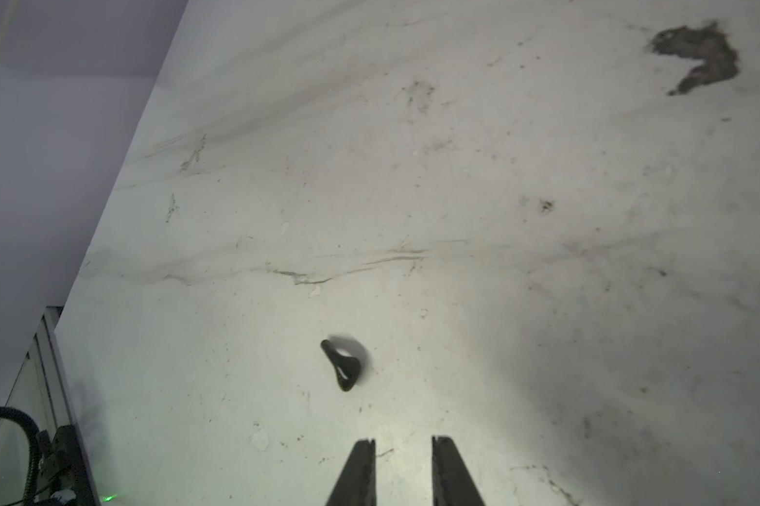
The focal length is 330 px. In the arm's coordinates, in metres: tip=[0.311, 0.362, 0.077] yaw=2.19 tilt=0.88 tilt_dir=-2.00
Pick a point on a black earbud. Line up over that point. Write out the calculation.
Black earbud: at (345, 364)
Where the gripper would land: (469, 428)
Error right in the image ~ -0.064 m
Error up in the image ~ 0.025 m
Image right, in the arm's axes = (cos(yaw), sin(yaw)) = (cos(2.19), sin(2.19)) = (-0.580, 0.814)
Image up, in the arm's axes = (-sin(yaw), cos(yaw)) = (-0.814, -0.580)
Move = error right * image right + error up * image up = -0.064 * (-0.580, 0.814) + 0.025 * (-0.814, -0.580) = (0.017, -0.067) m
Goal = tip + move = (0.311, 0.362) + (0.017, -0.067) = (0.328, 0.295) m
Length of the move = sqrt(0.017**2 + (-0.067)**2) = 0.069 m
Already lined up (within 0.02 m)? 0.069 >= 0.02, so no
